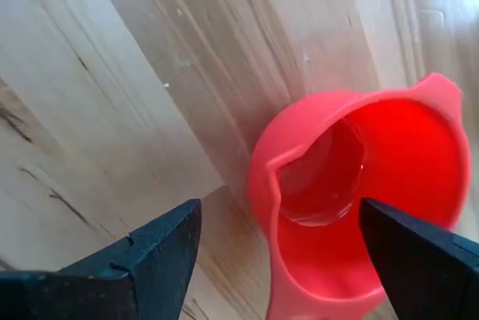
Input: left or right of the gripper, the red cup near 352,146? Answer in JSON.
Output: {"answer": "right"}
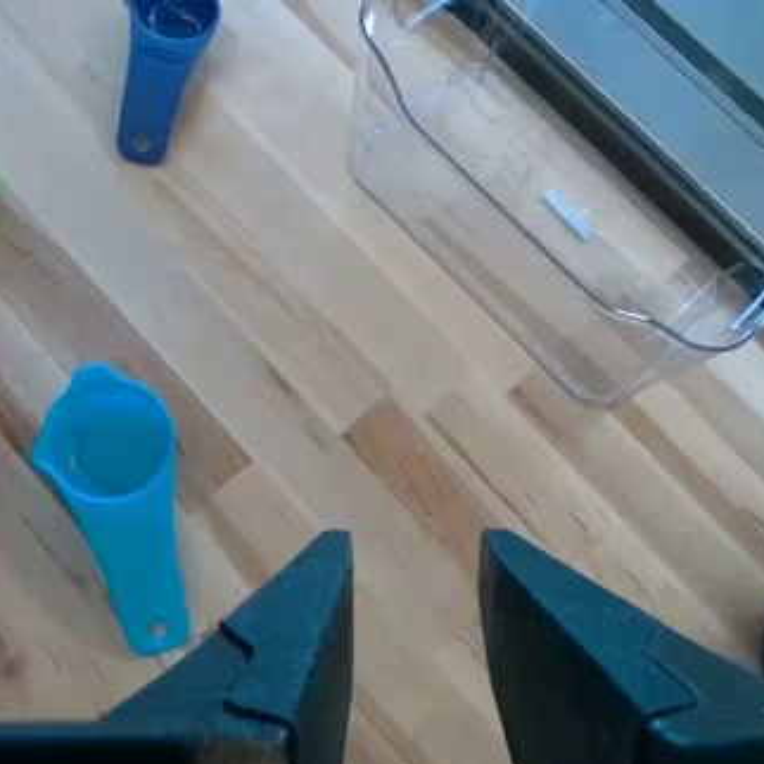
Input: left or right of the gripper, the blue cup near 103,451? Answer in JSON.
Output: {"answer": "left"}
